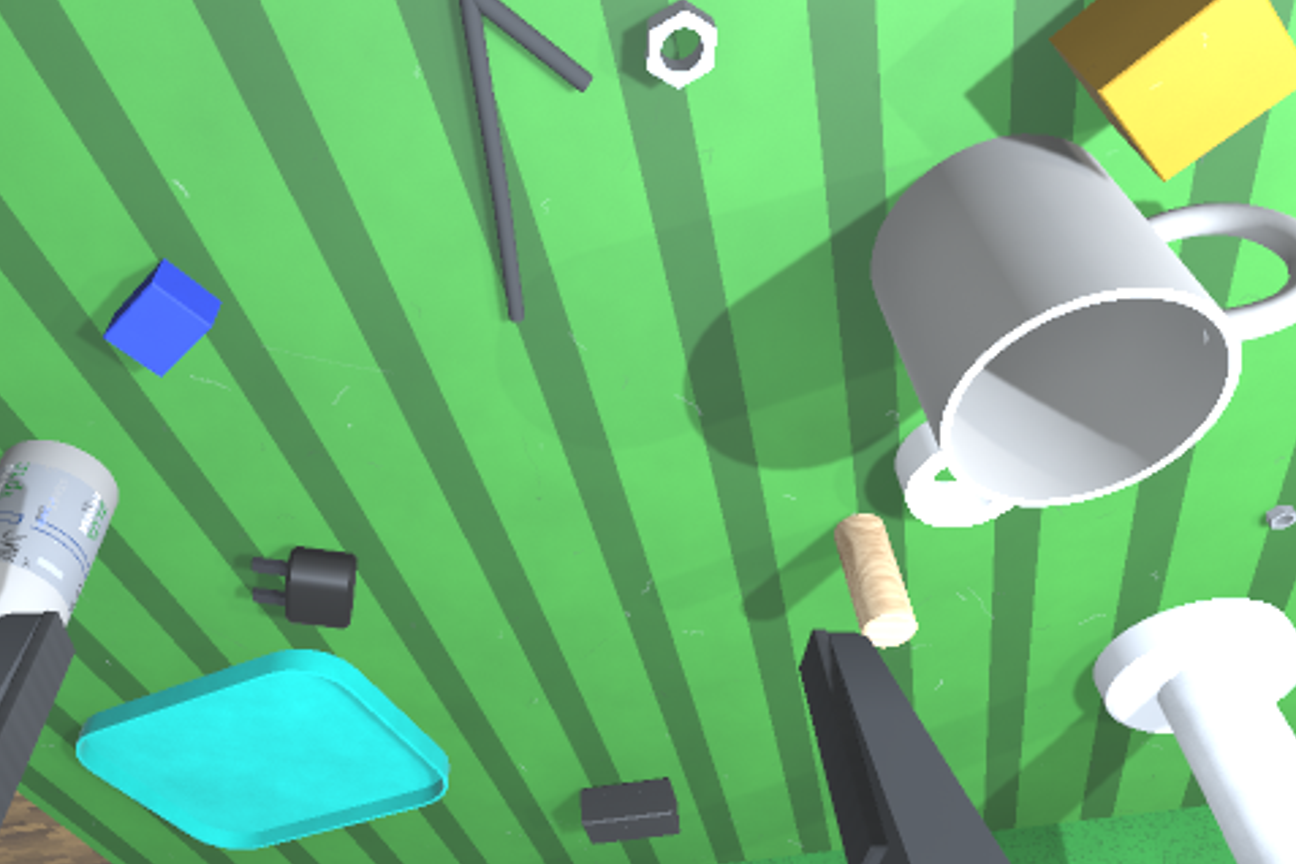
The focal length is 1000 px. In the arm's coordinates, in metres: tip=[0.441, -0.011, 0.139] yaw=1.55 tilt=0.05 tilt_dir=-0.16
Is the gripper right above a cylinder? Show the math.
Cylinder: pixel (873, 580)
Spot straight below the gripper: (489, 50)
Offset right in the image ≈ 0.162 m
Offset up in the image ≈ -0.194 m
Image right, in the arm's axes = (cos(yaw), sin(yaw)) = (cos(1.55), sin(1.55)) = (0.021, 1.000)
Image up, in the arm's axes = (-sin(yaw), cos(yaw)) = (-1.000, 0.021)
Move = offset right × image right + offset up × image up = 0.162 × (0.021, 1.000) + (-0.194) × (-1.000, 0.021) = (0.197, 0.158) m
New position = tip + move = (0.441, -0.011) + (0.197, 0.158) = (0.638, 0.147) m
Distance to move = √(0.197² + 0.158²) = 0.253 m
Lined up (within 0.02 m)? 0.253 ≥ 0.02, so no
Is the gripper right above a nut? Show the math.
Nut: pixel (688, 63)
Spot straight below the gripper: (489, 50)
Offset right in the image ≈ 0.060 m
Offset up in the image ≈ -0.001 m
Image right, in the arm's axes = (cos(yaw), sin(yaw)) = (cos(1.55), sin(1.55)) = (0.021, 1.000)
Image up, in the arm's axes = (-sin(yaw), cos(yaw)) = (-1.000, 0.021)
Move = offset right × image right + offset up × image up = 0.060 × (0.021, 1.000) + (-0.001) × (-1.000, 0.021) = (0.002, 0.060) m
New position = tip + move = (0.441, -0.011) + (0.002, 0.060) = (0.443, 0.049) m
Distance to move = √(0.002² + 0.060²) = 0.060 m
Lined up (within 0.02 m)? 0.060 ≥ 0.02, so no
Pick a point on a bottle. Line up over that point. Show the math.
Bottle: pixel (17, 552)
Spot straight below the gripper: (489, 50)
Offset right in the image ≈ -0.179 m
Offset up in the image ≈ -0.165 m
Image right, in the arm's axes = (cos(yaw), sin(yaw)) = (cos(1.55), sin(1.55)) = (0.021, 1.000)
Image up, in the arm's axes = (-sin(yaw), cos(yaw)) = (-1.000, 0.021)
Move = offset right × image right + offset up × image up = -0.179 × (0.021, 1.000) + (-0.165) × (-1.000, 0.021) = (0.161, -0.182) m
New position = tip + move = (0.441, -0.011) + (0.161, -0.182) = (0.602, -0.193) m
Distance to move = √(0.161² + (-0.182)²) = 0.243 m
Lined up to begin with (within 0.02 m)? 0.243 ≥ 0.02, so no
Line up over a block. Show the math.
Block: pixel (161, 319)
Spot straight below the gripper: (489, 50)
Offset right in the image ≈ -0.117 m
Offset up in the image ≈ -0.088 m
Image right, in the arm's axes = (cos(yaw), sin(yaw)) = (cos(1.55), sin(1.55)) = (0.021, 1.000)
Image up, in the arm's axes = (-sin(yaw), cos(yaw)) = (-1.000, 0.021)
Move = offset right × image right + offset up × image up = -0.117 × (0.021, 1.000) + (-0.088) × (-1.000, 0.021) = (0.086, -0.119) m
New position = tip + move = (0.441, -0.011) + (0.086, -0.119) = (0.527, -0.130) m
Distance to move = √(0.086² + (-0.119)²) = 0.147 m
Lined up to begin with (within 0.02 m)? 0.147 ≥ 0.02, so no
